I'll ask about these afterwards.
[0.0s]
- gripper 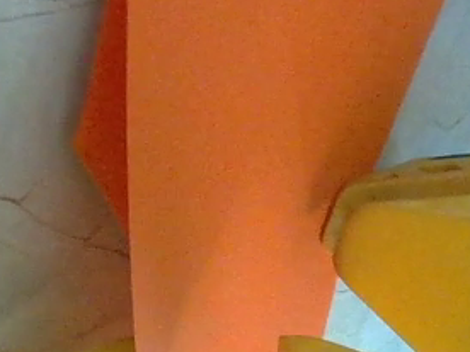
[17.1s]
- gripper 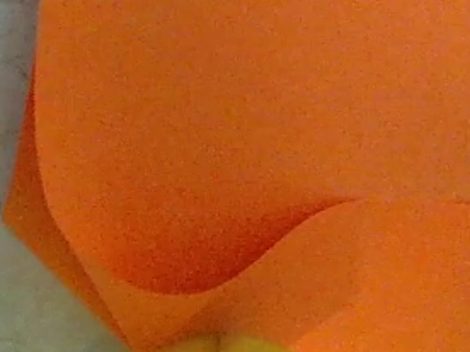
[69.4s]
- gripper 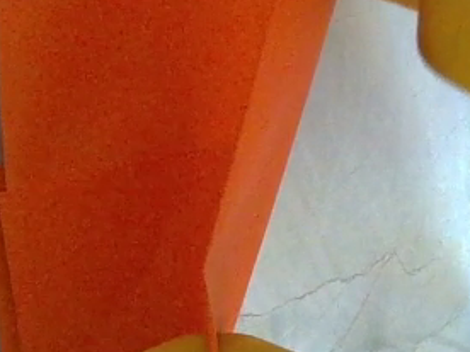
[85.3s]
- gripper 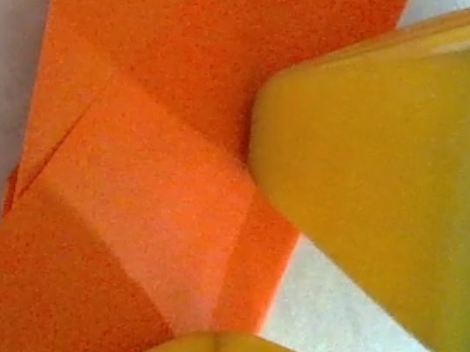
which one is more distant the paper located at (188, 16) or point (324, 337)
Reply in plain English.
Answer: Farther: point (324, 337)
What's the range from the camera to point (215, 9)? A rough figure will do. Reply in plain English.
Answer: It's about 3 inches away.
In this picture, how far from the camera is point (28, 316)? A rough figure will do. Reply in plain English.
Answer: Its depth is about 3 inches.
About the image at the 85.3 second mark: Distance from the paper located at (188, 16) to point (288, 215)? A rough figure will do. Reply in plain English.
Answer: Somewhere around 1 inch.
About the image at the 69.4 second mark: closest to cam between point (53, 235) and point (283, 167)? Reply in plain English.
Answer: It looks like point (53, 235) is nearer.
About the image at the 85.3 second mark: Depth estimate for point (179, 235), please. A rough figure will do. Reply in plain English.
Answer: About 3 inches from the camera.
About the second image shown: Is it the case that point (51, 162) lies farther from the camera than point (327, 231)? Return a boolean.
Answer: False
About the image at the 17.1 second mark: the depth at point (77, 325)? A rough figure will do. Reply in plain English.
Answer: Depth: 3 inches.
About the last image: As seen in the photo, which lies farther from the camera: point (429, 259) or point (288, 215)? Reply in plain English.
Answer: Point (288, 215), it's more distant.
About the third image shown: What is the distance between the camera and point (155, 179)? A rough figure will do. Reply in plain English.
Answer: It's about 4 inches away.
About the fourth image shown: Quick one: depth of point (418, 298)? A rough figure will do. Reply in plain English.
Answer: About 3 inches.
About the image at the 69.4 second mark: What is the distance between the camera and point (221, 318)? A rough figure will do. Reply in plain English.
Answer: Roughly 5 inches from the viewpoint.
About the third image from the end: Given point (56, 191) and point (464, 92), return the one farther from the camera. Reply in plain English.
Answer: Point (464, 92) is the more distant one.
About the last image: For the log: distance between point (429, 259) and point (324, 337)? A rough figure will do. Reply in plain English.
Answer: The distance is about 2 inches.
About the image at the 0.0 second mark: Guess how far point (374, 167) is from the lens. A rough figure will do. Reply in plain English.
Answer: 6 inches, roughly.
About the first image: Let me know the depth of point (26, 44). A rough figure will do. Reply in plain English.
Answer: Somewhere near 3 inches.
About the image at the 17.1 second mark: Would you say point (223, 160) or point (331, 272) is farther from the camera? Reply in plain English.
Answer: I think point (331, 272).
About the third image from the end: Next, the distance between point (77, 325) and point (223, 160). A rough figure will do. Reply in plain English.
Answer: It comes to 1 inch.
